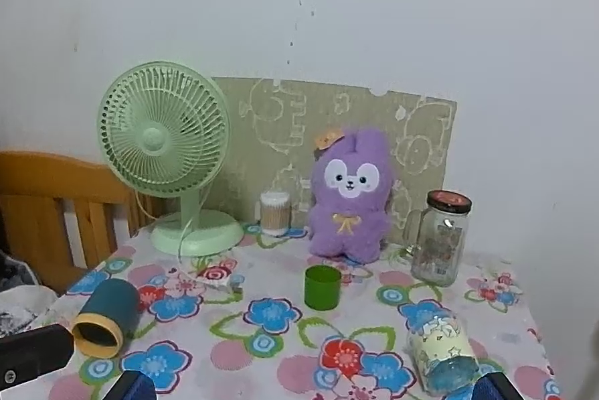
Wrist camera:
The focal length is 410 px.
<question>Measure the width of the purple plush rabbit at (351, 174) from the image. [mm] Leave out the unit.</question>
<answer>127</answer>
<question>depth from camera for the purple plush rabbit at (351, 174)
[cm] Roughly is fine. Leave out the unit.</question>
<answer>68</answer>
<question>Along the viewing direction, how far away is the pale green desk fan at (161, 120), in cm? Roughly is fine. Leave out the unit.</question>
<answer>54</answer>
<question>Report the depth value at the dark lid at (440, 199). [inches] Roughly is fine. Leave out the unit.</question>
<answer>24</answer>
